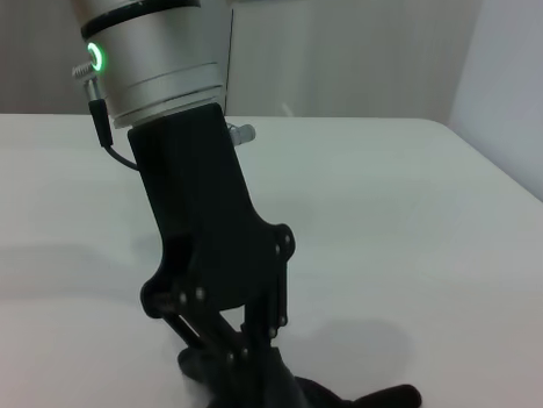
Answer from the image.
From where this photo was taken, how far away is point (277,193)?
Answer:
Close to 59.6 centimetres.
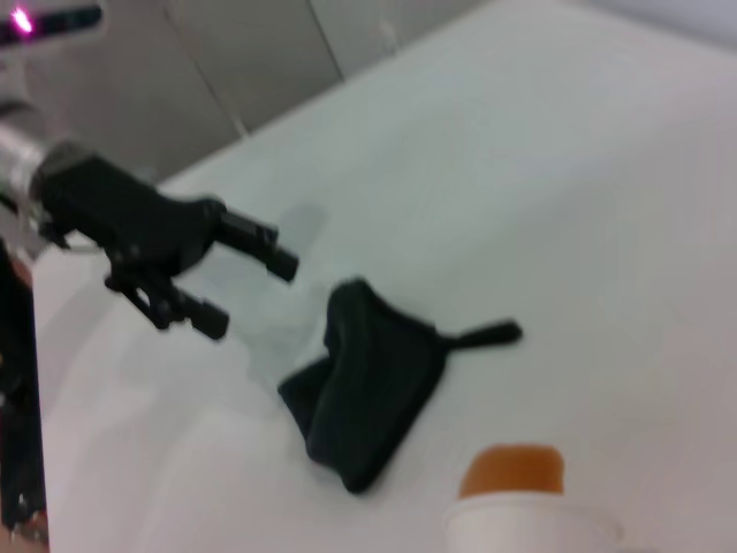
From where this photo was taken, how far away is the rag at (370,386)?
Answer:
Close to 39.2 centimetres.
